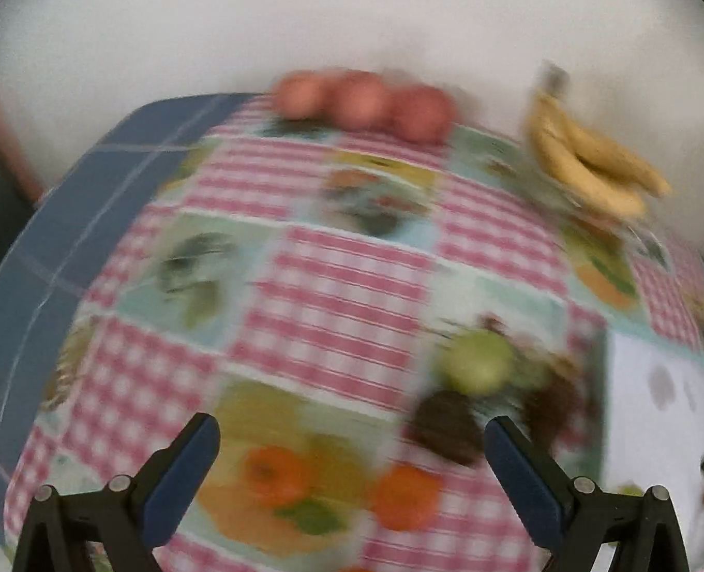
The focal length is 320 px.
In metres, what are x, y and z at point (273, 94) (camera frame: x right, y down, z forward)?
(-0.095, -0.243, 0.339)

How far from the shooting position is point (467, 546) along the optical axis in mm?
136

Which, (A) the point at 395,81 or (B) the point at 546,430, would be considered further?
(A) the point at 395,81

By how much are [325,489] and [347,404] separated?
2.18 inches

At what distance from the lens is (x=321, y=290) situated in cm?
23.0

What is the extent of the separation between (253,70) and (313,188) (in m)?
0.295

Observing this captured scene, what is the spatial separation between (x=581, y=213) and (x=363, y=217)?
0.214m

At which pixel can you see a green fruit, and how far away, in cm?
[481, 362], 17.1 cm

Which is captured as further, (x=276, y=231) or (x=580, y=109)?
(x=580, y=109)

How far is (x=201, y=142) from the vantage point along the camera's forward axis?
1.118ft

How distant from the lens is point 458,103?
362 mm

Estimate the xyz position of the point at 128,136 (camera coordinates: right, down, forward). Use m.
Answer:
(-0.358, -0.256, 0.382)

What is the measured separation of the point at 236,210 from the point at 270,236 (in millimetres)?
50

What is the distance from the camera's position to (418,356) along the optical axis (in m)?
0.205

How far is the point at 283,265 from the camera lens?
24.0 centimetres

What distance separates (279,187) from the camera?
28.6 cm

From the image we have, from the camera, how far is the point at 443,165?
32.0cm

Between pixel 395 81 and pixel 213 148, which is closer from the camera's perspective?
pixel 213 148
